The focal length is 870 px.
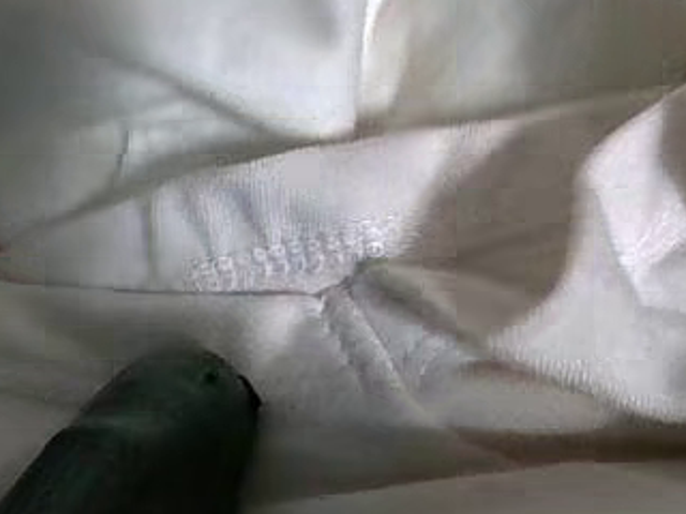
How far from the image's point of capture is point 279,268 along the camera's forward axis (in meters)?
0.102

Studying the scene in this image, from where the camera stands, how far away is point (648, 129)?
0.299 feet

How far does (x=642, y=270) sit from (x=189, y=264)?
52 mm

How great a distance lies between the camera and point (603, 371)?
0.287ft

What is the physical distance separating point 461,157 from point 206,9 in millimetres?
35

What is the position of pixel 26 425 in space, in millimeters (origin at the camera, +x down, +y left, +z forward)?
(19, 34, 98)

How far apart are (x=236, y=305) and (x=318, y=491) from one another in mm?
23

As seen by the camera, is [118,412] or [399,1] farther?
[399,1]

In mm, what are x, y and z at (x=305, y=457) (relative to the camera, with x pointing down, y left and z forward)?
(23, 4, 97)

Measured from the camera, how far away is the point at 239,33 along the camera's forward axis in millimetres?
108

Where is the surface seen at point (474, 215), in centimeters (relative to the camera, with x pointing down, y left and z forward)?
(-0.5, -1.5, 9.9)

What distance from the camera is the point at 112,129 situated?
113 millimetres

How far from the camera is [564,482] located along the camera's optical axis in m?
0.084

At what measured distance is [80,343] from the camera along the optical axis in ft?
0.336

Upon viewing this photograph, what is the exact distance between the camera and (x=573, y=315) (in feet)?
0.293

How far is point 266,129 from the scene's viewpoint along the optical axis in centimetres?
11.1

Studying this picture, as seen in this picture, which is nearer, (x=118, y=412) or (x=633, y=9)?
(x=118, y=412)

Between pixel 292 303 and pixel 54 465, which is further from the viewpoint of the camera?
pixel 292 303

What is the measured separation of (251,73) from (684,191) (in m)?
0.053

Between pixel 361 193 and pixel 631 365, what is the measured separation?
36 mm
